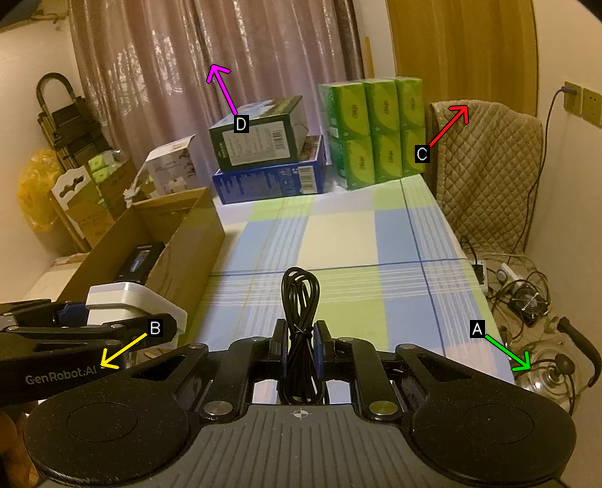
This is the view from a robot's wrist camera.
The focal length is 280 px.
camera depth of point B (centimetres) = 9.4
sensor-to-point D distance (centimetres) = 127.7
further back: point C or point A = point C
